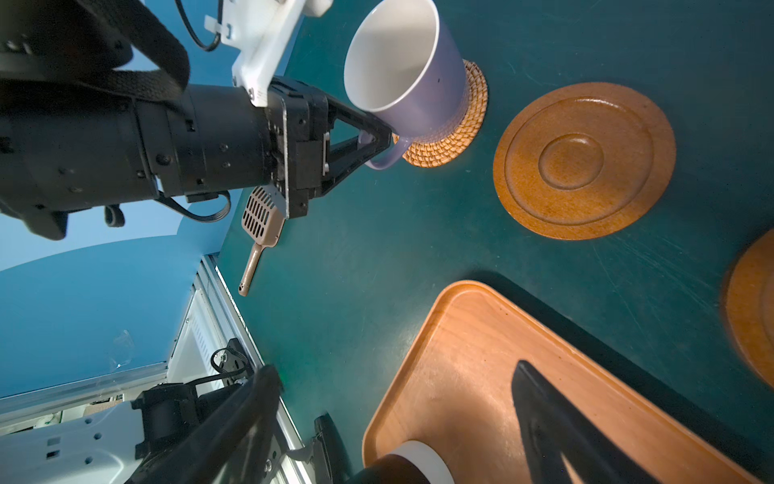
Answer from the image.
<question>Find the left/right offset of the wooden coaster at (584,157) relative to the tips of the gripper. No need to be exact.</question>
<answer>6 inches to the right</answer>
<question>After going 2 inches forward, am I still short of the wooden coaster at (584,157)?</question>
<answer>yep</answer>
<question>In this camera frame, is the wooden coaster at (584,157) above or below where the gripper is pointing, i.e. should it move up or down?</question>
<answer>up</answer>
